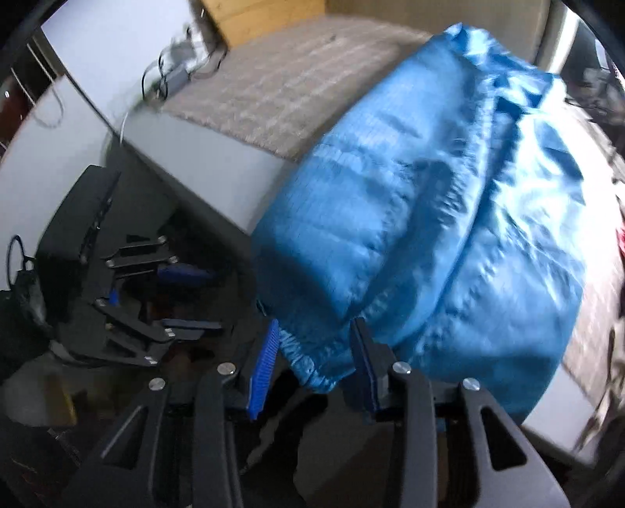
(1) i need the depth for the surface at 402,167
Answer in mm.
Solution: The range from the camera to the surface at 402,167 is 170mm.
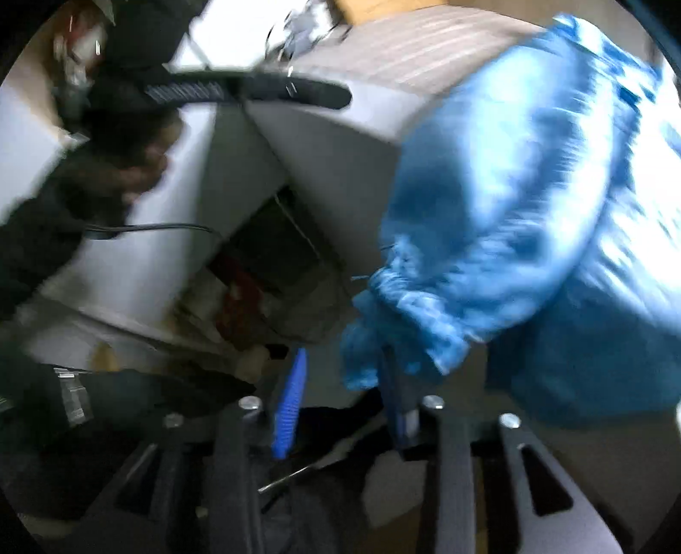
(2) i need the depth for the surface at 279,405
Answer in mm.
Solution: The range from the camera to the surface at 279,405 is 75mm.
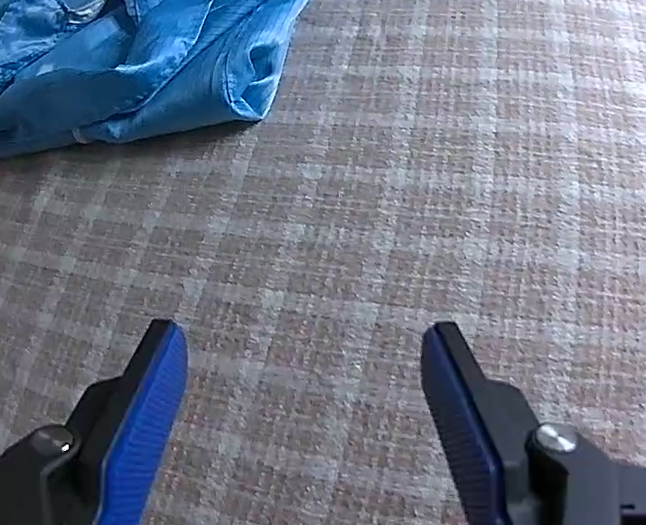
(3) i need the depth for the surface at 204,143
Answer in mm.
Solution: The range from the camera to the surface at 204,143 is 353mm.
